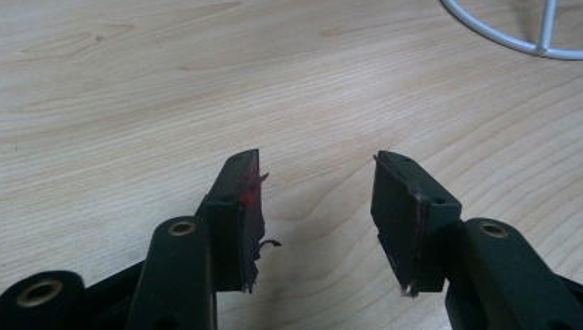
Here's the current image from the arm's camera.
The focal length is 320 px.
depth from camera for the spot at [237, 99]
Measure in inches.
about 6.6 inches
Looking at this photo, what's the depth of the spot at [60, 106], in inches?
about 6.2 inches
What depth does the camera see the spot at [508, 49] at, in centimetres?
about 20.5 centimetres
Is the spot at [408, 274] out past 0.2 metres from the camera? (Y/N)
N
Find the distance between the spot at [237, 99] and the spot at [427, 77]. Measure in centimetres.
about 11.1 centimetres
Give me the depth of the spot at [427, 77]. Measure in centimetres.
about 18.5 centimetres
